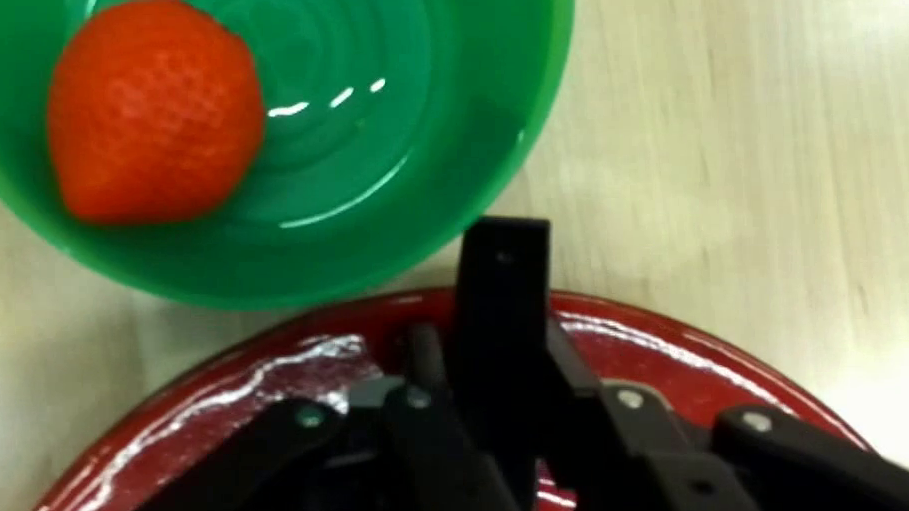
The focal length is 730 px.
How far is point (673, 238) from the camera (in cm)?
19.7
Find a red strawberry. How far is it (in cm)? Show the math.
Position in the image: (156, 109)
Endpoints: (47, 117), (263, 104)
Span in pixels = √((263 - 47)² + (117 - 104)²) = 216 px
Physical span ≈ 4.3 cm
Distance from the camera = focal length × physical span / span in pixels = 730 × 4.3 / 216 = 14.5 cm
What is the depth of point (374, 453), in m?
0.12
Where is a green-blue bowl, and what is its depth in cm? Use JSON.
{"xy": [410, 175], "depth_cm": 18.1}
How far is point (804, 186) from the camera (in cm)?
19.8
